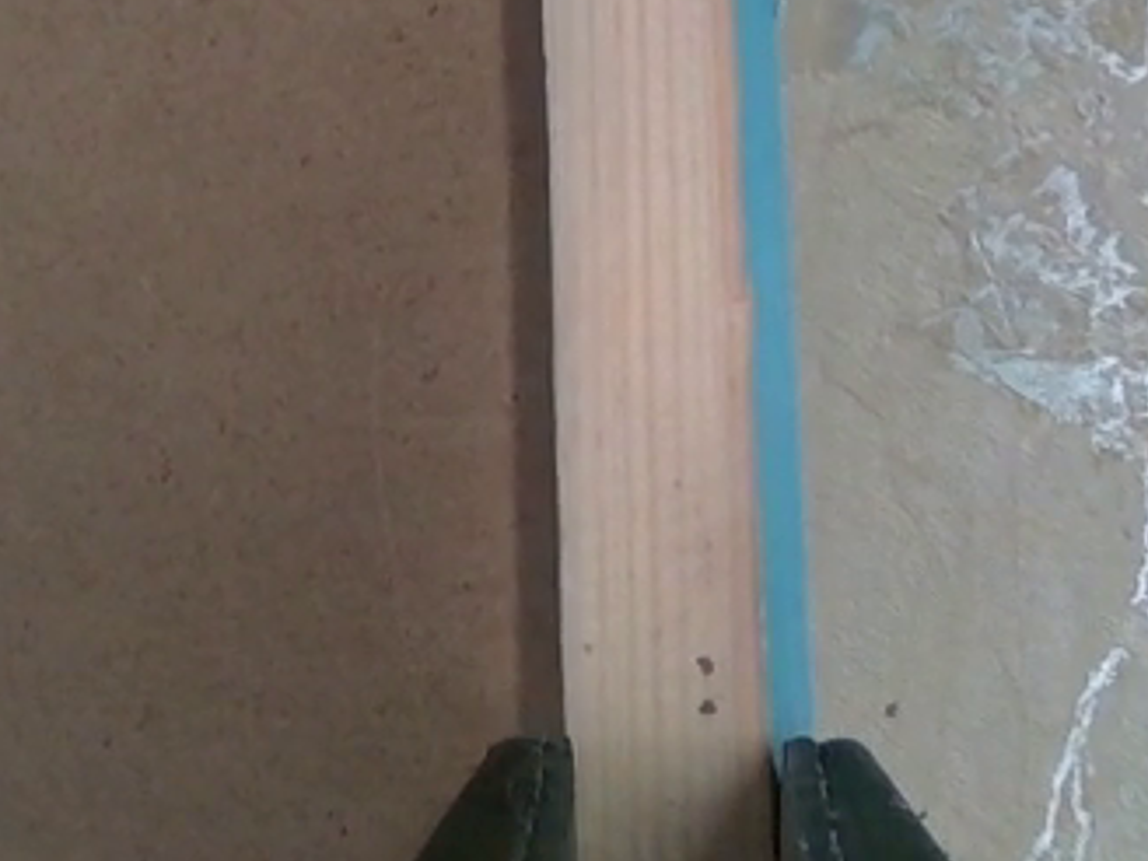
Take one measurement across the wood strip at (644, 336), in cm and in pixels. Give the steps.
Physical span ≈ 1.5 cm
Endpoints: (554, 341), (746, 332)
Span in pixels = √((746 − 554)² + (341 − 332)²) = 192 px
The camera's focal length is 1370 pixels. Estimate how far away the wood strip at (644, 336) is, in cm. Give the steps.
Distance from the camera = focal length × physical span ÷ span in pixels = 1370 × 1.5 ÷ 192 = 10.7 cm
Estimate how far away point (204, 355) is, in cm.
16.4
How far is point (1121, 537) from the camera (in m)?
0.168
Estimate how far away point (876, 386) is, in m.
0.174
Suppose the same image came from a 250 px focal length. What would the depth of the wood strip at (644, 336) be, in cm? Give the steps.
Distance from the camera = focal length × physical span ÷ span in pixels = 250 × 1.5 ÷ 192 = 2.0 cm
